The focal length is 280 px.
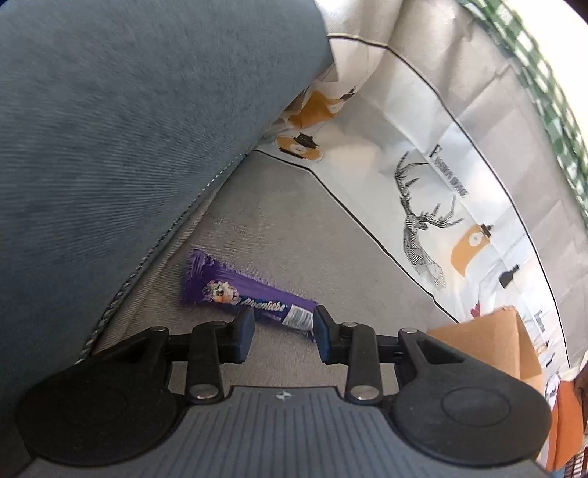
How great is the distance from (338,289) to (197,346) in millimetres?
200

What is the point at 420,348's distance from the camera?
8.0 centimetres

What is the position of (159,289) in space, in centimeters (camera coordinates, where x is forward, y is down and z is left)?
(17.4, 3.0, 8.7)

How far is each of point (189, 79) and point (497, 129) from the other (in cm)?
49.9

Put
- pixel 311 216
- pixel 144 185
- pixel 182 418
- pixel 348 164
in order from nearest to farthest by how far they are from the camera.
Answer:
pixel 182 418 < pixel 144 185 < pixel 311 216 < pixel 348 164

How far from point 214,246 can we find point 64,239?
16.4 cm

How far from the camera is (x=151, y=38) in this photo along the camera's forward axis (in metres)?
0.056

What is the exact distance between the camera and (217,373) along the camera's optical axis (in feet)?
0.219

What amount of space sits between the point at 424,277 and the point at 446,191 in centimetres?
17.8

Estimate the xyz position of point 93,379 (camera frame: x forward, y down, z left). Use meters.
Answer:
(0.055, 0.036, 0.052)

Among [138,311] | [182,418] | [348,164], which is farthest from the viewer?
[348,164]

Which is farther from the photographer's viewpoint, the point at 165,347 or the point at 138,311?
the point at 138,311

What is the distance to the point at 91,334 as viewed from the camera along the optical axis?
9.8 centimetres

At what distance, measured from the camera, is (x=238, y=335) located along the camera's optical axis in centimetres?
9.5

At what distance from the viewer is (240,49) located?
0.324ft

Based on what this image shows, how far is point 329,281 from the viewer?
26.1cm

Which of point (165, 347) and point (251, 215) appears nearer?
point (165, 347)

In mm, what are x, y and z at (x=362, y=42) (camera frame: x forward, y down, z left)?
(243, -237, -89)

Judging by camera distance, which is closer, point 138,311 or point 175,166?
point 175,166

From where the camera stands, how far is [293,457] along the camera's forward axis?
0.041 m

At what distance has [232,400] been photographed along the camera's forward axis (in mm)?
57

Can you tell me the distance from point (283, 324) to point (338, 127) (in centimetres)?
30.9

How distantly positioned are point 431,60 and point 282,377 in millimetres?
443
